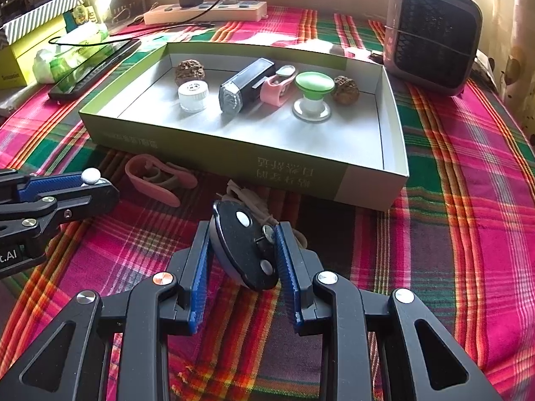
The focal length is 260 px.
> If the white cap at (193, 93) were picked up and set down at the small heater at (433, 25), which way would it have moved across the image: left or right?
right
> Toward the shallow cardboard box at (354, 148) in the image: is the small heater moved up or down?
down
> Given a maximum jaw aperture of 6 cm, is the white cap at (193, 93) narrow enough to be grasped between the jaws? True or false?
true
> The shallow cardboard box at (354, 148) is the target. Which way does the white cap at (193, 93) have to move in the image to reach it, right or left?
right
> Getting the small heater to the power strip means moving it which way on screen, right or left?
left
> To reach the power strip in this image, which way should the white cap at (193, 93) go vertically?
up
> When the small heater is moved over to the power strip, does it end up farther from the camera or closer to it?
farther
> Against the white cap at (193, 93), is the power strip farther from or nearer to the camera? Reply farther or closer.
farther
